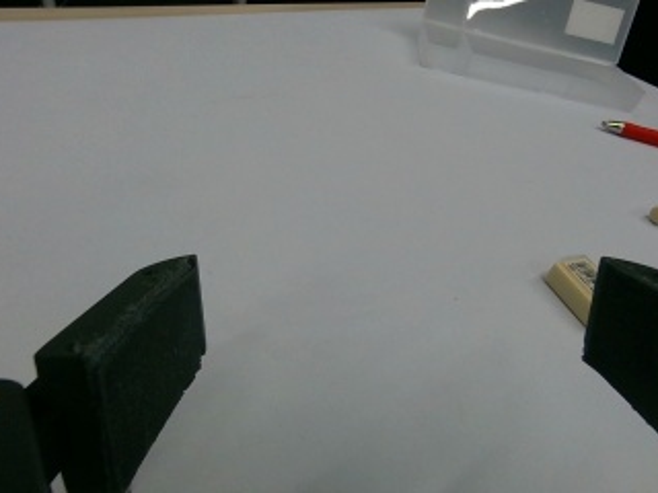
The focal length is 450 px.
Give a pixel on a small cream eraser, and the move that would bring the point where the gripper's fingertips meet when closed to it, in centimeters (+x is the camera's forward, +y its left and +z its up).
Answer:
(572, 282), offset (8.3, -9.4, -0.9)

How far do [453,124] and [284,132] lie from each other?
0.129m

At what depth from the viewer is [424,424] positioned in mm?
151

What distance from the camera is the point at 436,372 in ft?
0.545

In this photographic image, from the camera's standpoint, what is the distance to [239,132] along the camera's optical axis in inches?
10.66

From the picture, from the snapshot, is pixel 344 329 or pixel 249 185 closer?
pixel 344 329

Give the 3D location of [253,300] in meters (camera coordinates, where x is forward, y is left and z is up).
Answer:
(0.180, 0.030, -0.022)

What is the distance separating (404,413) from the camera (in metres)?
0.153

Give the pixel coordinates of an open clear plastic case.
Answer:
(537, 40)

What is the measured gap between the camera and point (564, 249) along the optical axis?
0.234 metres

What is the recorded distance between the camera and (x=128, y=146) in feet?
0.801

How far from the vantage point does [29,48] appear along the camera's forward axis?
1.021 feet

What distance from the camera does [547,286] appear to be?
0.689 feet

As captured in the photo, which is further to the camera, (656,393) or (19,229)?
(19,229)

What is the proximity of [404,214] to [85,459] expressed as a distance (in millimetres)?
192

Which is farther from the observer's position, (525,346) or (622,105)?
(622,105)

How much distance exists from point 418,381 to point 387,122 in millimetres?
201

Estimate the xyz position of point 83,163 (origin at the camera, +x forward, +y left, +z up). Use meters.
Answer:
(0.228, 0.122, 0.041)

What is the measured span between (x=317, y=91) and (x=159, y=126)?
12.0cm
